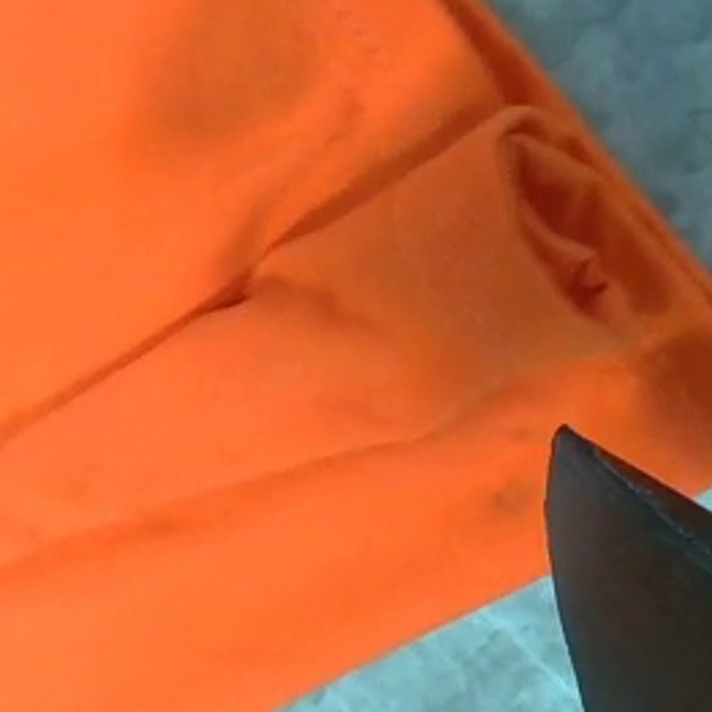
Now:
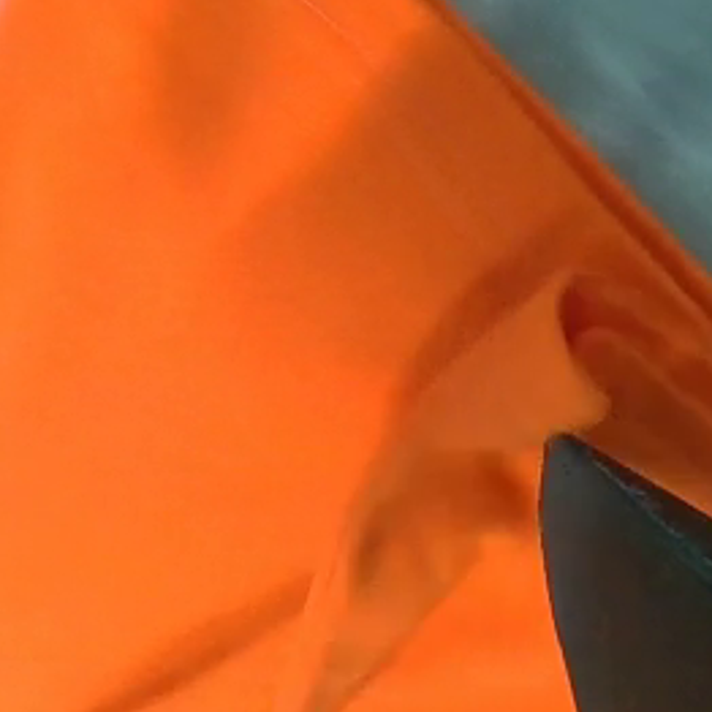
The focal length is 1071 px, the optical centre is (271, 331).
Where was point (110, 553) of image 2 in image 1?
out of view
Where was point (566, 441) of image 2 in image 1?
on the gripper
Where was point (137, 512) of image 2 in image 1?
out of view
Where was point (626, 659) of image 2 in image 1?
on the gripper
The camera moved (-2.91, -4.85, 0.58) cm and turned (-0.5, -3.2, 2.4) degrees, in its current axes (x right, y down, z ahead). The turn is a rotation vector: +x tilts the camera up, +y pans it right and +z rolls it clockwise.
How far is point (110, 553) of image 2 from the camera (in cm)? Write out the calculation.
Same point in image 1: out of view, so can't triangulate
Estimated depth ≈ 22.1 cm
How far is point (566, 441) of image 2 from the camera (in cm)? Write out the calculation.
Same point in image 1: it moves with the camera, so can't triangulate
Estimated depth ≈ 14.1 cm
